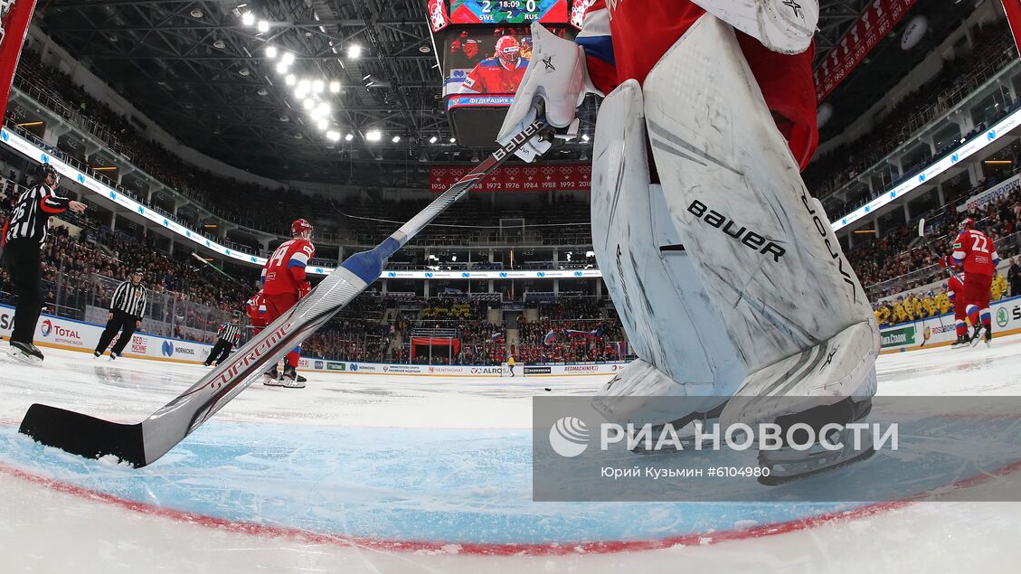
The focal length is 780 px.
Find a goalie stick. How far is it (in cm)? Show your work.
Location: (247, 355)
Endpoints: (76, 454), (547, 127)
Span in pixels = sqrt((547 - 76)**2 + (454 - 127)**2) = 573 px
True span ~ 112.4 cm
Depth = focal length * true span / span in pixels = 780 * 112.4 / 573 = 153.0 cm
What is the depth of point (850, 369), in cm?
116.0
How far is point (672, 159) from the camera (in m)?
1.385
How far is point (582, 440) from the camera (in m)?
1.579
